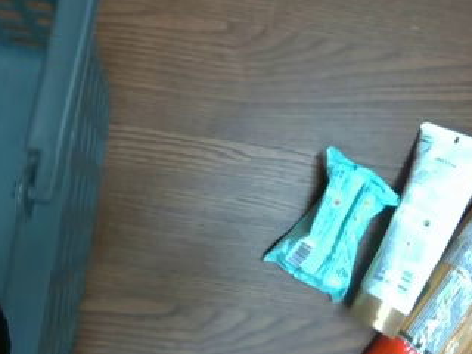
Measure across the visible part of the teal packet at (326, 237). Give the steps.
Physical span ≈ 12.2 cm
Endpoints: (301, 281), (367, 168)
Apparent span = sqrt((367 - 301)^2 + (281 - 168)^2) = 131 px
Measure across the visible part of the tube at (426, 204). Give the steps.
Physical span ≈ 20.6 cm
Endpoints: (367, 324), (461, 135)
Apparent span = sqrt((461 - 367)^2 + (324 - 135)^2) = 211 px
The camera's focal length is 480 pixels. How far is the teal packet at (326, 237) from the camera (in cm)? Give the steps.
Depth = focal length * physical span / apparent span = 480 * 12.2 / 131 = 44.7 cm
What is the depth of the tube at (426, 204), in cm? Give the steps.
Depth = focal length * physical span / apparent span = 480 * 20.6 / 211 = 46.9 cm
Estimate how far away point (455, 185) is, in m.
0.458
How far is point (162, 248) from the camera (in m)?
0.455
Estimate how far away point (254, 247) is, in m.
0.464
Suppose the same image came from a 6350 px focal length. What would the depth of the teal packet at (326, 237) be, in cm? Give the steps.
Depth = focal length * physical span / apparent span = 6350 * 12.2 / 131 = 591.4 cm
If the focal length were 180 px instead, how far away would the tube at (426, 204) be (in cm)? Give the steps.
Depth = focal length * physical span / apparent span = 180 * 20.6 / 211 = 17.6 cm
